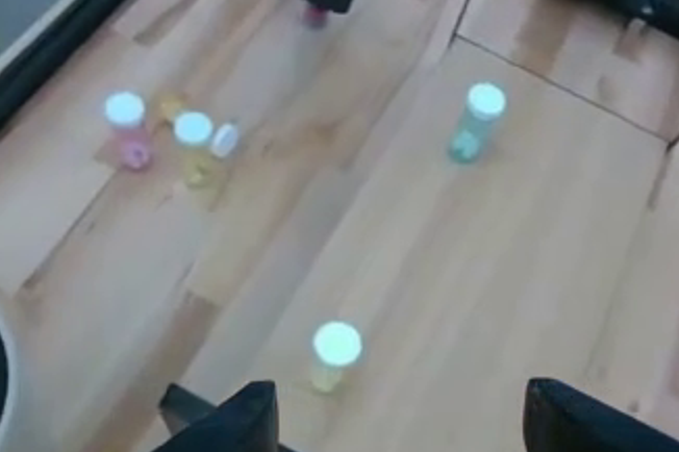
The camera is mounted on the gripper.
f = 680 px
> can u tell if the small white-capped bottle at pixel (484, 111) is left or right of gripper
right
> Is the small white-capped bottle at pixel (484, 111) beyond where the jaws end up after a 74 centimeters advance along their pointing direction? Write 1 for yes and 0 for no.
0
